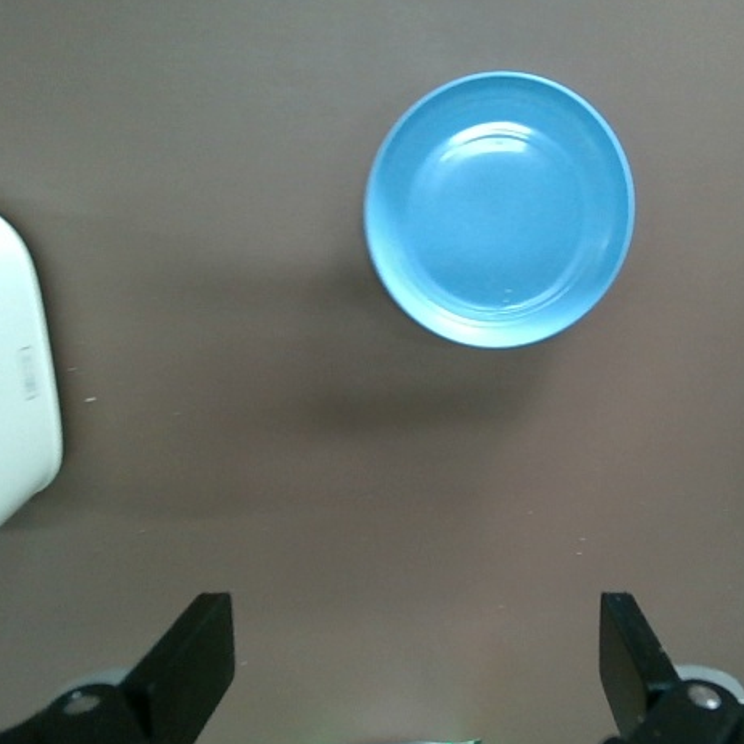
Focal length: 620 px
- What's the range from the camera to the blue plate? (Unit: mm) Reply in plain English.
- Judging by eye, the blue plate is 471 mm from the camera.
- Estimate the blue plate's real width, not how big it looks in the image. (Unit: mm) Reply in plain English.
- The blue plate measures 197 mm across.
